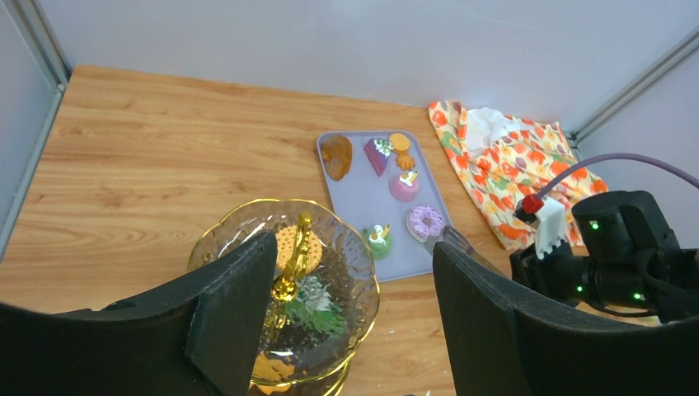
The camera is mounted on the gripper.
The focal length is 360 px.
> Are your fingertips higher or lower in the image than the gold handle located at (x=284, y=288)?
higher
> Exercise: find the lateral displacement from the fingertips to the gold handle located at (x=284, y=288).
left: 0.062 m
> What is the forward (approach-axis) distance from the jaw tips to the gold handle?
0.057 m
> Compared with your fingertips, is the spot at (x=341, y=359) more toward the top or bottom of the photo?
bottom
